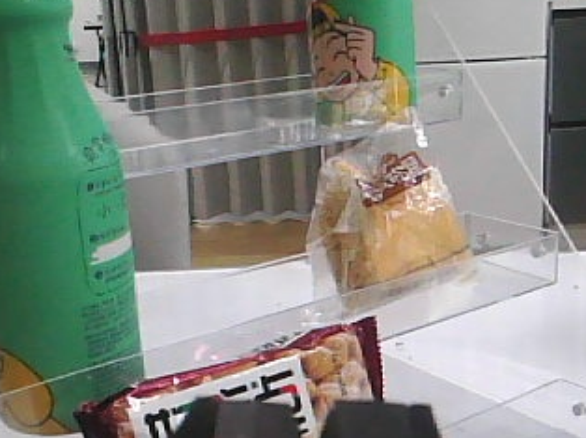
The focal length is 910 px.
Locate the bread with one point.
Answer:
[390, 219]

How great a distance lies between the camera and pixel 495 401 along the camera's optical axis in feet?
2.011

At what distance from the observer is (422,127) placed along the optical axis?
551 mm

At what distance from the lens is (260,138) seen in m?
0.495

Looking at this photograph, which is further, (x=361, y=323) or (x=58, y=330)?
(x=361, y=323)

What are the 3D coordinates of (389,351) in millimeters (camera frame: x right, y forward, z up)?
(76, 715, -104)

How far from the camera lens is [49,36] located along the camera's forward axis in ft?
1.191

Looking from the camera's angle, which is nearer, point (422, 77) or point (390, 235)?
point (390, 235)

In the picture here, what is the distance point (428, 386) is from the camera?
644 mm

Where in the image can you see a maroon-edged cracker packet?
(247, 394)

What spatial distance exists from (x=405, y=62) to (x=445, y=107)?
0.048 m

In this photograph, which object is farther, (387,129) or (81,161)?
(387,129)

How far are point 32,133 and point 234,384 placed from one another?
0.419 ft

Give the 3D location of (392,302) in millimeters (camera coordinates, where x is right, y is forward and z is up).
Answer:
(52, 478, -44)

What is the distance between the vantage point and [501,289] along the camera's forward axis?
0.522 metres

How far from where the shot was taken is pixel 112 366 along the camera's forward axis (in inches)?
15.00

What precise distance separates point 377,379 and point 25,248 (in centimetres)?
16.5

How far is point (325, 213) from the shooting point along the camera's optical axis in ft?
1.668

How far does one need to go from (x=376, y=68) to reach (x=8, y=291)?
0.874 ft
